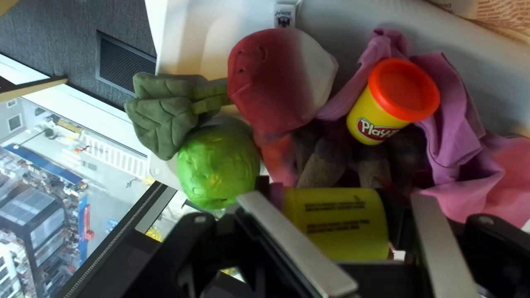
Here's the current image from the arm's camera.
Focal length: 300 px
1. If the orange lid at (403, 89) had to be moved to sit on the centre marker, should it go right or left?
Left
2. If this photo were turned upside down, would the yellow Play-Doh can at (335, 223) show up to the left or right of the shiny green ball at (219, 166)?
Left
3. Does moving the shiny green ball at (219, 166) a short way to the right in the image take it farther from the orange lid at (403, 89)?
No
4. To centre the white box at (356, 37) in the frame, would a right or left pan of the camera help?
Right
